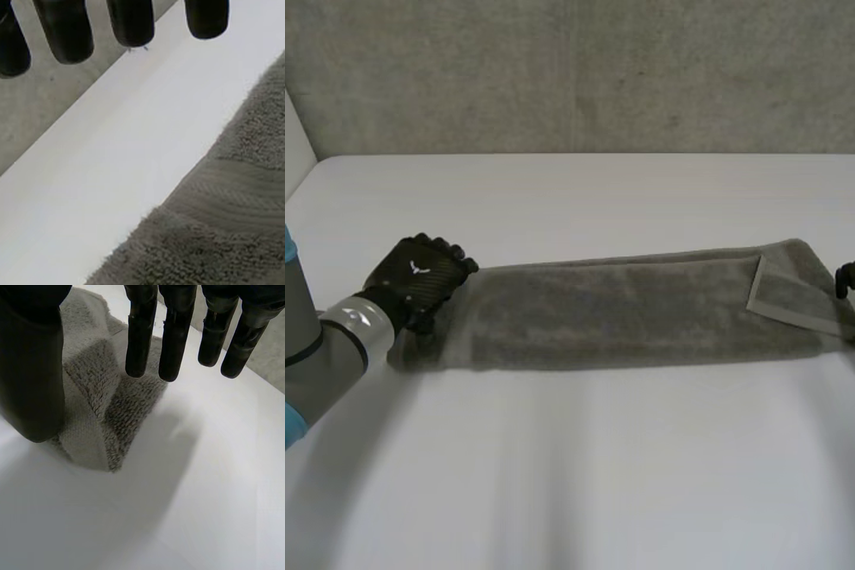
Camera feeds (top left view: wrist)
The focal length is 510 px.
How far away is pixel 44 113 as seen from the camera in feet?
2.111

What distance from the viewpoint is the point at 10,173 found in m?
0.596

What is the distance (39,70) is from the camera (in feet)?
2.102

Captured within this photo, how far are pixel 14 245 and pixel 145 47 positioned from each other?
0.312 m

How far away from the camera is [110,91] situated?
1.872 feet

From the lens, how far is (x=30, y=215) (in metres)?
0.427

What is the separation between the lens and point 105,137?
45.6cm

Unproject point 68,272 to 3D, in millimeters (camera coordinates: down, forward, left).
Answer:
(77, 302, 43)

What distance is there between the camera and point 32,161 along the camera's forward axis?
572 millimetres

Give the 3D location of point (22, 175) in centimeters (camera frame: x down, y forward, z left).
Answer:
(3.6, 55.2, 12.2)

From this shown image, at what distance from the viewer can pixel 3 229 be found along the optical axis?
17.76 inches

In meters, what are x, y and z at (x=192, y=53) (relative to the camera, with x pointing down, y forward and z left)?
(-0.081, 0.482, -0.047)

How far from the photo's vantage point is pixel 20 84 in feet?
2.069
